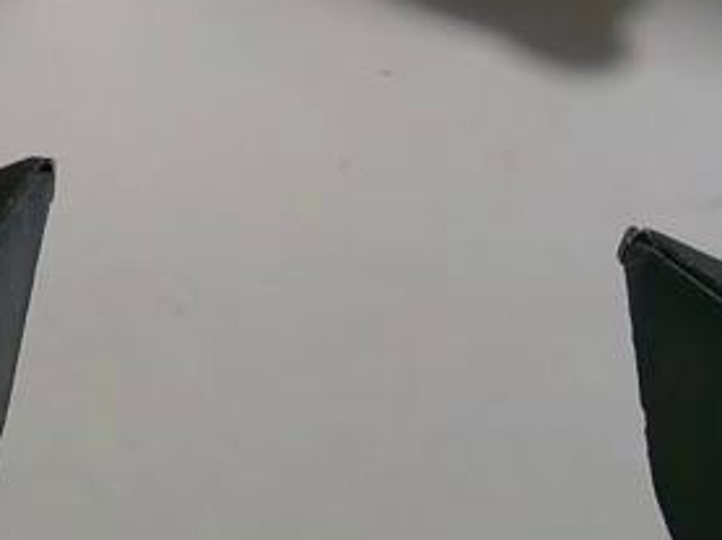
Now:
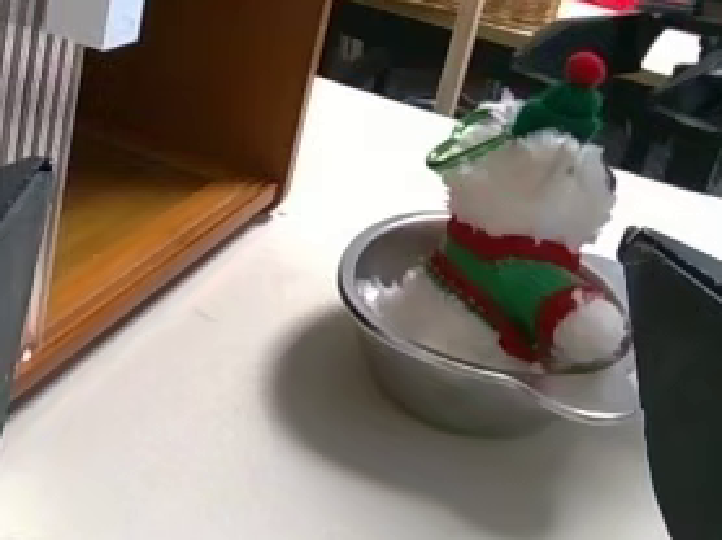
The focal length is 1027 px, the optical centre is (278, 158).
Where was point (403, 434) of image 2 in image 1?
out of view
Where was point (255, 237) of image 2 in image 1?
out of view
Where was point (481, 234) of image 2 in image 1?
out of view
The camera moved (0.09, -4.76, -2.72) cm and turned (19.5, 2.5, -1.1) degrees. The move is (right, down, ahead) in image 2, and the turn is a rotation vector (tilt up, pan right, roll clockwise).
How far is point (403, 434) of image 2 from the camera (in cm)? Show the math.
In image 1: out of view, so can't triangulate
Depth by eye ≈ 39.6 cm
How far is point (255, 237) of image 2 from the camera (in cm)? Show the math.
In image 1: out of view, so can't triangulate
Depth by eye ≈ 52.5 cm
